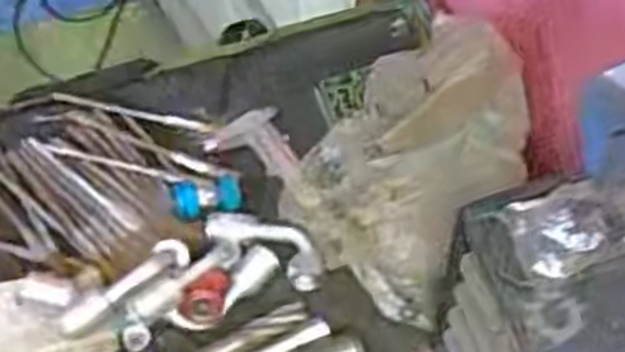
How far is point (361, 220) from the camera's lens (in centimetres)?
77.5

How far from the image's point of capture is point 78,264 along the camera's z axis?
29.94 inches

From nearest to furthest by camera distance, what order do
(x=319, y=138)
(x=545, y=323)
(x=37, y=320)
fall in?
1. (x=545, y=323)
2. (x=37, y=320)
3. (x=319, y=138)

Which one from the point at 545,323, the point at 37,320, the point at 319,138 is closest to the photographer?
the point at 545,323

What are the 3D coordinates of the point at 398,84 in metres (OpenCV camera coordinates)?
(0.070, -0.075, 0.764)

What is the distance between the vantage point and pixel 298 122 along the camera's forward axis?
832 mm

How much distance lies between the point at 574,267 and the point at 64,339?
1.288 feet

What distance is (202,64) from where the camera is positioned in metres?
0.858

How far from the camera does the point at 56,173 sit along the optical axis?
794 mm

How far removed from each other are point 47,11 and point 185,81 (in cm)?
111.2

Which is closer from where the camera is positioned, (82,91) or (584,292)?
(584,292)

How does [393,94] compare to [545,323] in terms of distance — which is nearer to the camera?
[545,323]

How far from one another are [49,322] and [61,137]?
0.576 feet

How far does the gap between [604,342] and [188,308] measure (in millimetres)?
326

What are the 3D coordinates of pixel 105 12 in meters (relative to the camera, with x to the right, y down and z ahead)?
(-0.391, -0.311, 1.836)

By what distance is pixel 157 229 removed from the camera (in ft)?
2.536

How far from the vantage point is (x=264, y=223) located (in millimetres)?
768

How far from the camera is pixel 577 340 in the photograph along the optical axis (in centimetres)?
51.1

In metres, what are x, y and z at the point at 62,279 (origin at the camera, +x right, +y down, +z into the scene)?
(-0.192, 0.080, 0.751)

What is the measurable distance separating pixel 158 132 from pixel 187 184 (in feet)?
0.222

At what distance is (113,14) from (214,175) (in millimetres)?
1110

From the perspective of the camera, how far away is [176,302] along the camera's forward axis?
27.87 inches

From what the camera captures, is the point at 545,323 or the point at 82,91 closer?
the point at 545,323
